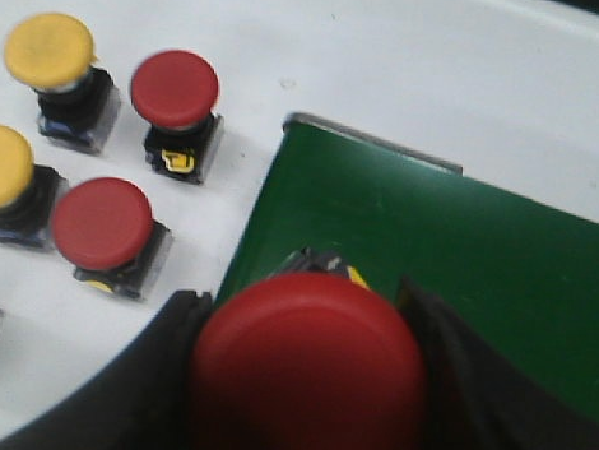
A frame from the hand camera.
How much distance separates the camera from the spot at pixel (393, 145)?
27.1 centimeters
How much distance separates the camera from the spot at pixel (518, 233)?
26.3 centimeters
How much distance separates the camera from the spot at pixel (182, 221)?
32.6 centimeters
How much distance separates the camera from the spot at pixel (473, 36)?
37.1 centimeters
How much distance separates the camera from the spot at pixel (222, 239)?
32.4 centimeters
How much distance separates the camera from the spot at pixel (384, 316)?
10.2 centimeters
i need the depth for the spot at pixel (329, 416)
9.8 centimeters
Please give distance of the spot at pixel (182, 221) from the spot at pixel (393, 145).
12.0 centimeters
